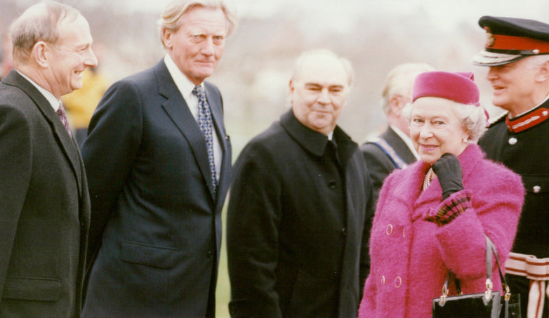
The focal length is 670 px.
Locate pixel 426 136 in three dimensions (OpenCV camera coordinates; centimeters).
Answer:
(65, -10, 286)

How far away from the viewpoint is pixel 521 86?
3.51 meters

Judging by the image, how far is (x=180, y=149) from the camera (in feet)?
11.3

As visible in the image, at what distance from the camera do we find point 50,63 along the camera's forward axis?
9.34 ft

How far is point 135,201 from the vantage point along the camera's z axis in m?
3.42

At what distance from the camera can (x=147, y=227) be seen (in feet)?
11.2

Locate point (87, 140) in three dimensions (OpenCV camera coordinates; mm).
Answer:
(-950, -93, 3393)

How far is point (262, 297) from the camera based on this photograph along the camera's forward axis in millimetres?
3766

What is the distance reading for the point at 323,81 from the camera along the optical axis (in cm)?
408

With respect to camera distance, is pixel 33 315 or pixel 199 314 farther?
pixel 199 314

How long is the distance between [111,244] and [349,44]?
5979mm

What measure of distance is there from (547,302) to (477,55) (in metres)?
1.37

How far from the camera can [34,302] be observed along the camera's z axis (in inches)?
106

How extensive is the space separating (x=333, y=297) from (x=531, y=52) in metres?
1.74

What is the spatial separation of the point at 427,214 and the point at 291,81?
1668mm

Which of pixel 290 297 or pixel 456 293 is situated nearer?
pixel 456 293

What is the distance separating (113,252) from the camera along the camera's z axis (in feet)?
11.2

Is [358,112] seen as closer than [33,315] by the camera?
No

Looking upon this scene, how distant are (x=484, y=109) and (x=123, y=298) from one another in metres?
1.99

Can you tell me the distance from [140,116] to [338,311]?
161 centimetres

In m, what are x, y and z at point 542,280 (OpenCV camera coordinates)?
(1.37, 0.62, 3.42)

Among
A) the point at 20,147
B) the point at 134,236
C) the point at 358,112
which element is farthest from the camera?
the point at 358,112

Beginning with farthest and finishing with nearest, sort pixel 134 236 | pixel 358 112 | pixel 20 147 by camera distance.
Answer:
pixel 358 112, pixel 134 236, pixel 20 147
